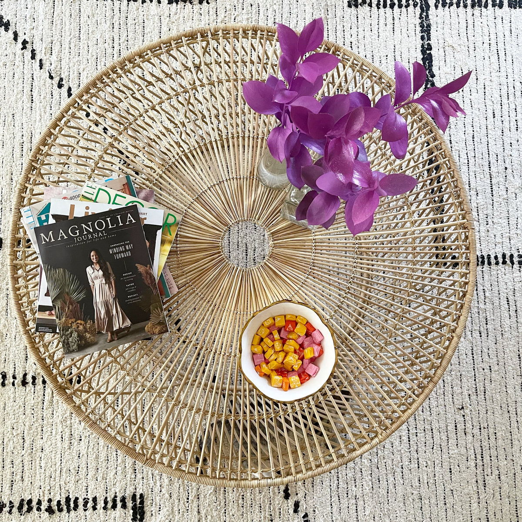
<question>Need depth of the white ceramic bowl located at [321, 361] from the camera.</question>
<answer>126.7 centimeters.</answer>
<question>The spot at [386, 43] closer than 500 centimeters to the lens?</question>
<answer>Yes.</answer>
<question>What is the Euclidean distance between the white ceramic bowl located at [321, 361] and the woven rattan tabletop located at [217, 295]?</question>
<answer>27.7 centimeters.</answer>
